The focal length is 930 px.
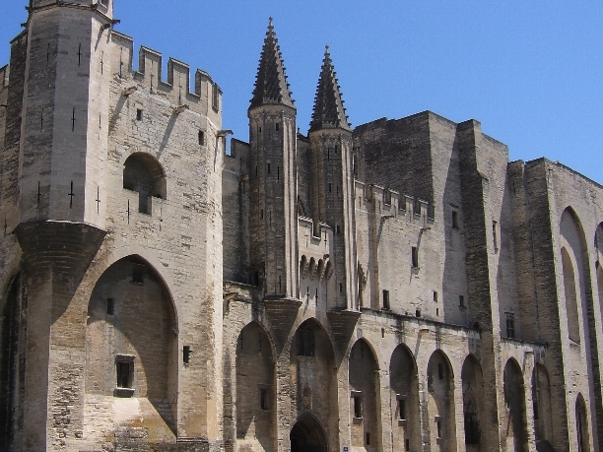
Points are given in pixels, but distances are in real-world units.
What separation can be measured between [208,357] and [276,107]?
10.4 m

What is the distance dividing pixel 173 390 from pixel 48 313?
185 inches

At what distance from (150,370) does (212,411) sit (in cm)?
228

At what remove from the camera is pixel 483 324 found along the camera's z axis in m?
44.2

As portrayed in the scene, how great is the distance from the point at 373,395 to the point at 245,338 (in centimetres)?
742

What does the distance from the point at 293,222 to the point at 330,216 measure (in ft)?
10.4

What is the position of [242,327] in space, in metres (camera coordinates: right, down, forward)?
(-2.00, 3.46, 31.70)

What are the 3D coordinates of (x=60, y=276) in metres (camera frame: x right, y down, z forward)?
(-6.36, 1.33, 24.40)

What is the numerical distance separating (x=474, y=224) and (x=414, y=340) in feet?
28.4

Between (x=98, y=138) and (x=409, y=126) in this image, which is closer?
(x=98, y=138)

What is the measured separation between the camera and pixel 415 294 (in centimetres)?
4158

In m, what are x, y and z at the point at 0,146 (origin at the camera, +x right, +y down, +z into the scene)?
(-9.03, -2.40, 27.69)

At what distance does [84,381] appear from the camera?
24.5 metres

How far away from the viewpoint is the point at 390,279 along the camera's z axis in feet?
132

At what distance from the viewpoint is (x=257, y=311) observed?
32419mm

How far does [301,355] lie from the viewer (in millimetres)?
34774

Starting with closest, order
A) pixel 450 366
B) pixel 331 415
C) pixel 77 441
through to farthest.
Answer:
pixel 77 441 < pixel 331 415 < pixel 450 366

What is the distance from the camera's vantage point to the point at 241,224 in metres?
33.8

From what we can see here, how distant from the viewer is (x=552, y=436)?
154ft

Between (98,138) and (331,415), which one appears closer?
(98,138)

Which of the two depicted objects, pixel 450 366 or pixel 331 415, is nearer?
pixel 331 415

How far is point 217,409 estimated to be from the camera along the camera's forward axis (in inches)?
1095

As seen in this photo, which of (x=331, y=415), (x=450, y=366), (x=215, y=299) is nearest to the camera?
(x=215, y=299)
